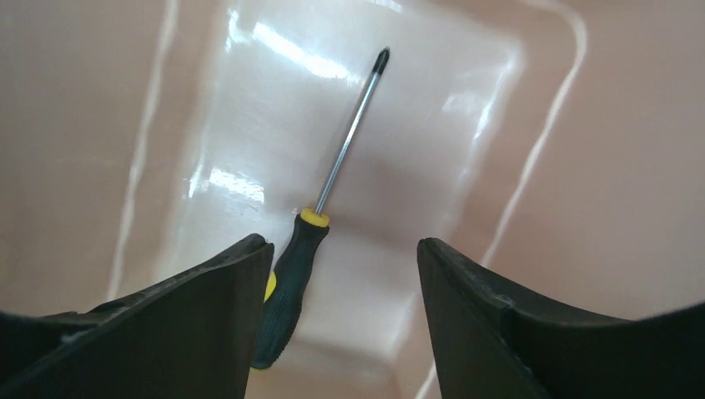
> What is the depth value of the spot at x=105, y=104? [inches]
5.1 inches
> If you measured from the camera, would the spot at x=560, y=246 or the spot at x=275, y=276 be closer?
the spot at x=560, y=246
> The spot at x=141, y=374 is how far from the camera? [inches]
2.4 inches
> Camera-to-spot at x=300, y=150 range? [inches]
8.1 inches
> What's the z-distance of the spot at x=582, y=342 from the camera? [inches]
1.8 inches
